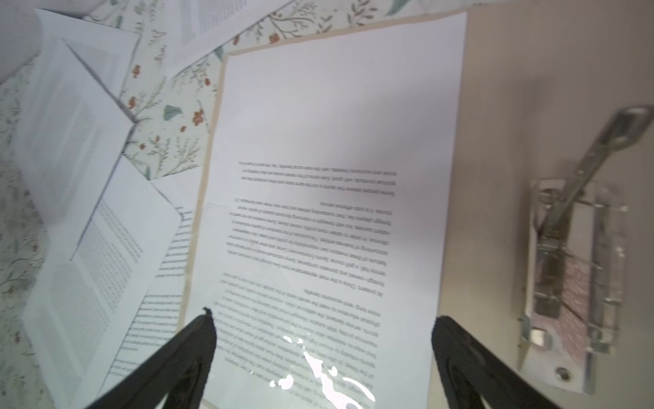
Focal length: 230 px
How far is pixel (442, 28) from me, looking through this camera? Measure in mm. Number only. 158
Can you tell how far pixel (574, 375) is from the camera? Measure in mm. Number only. 115
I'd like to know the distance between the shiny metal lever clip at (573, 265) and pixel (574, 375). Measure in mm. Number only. 51
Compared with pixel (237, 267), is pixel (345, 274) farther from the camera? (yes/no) no
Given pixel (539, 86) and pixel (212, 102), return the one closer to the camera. pixel (539, 86)
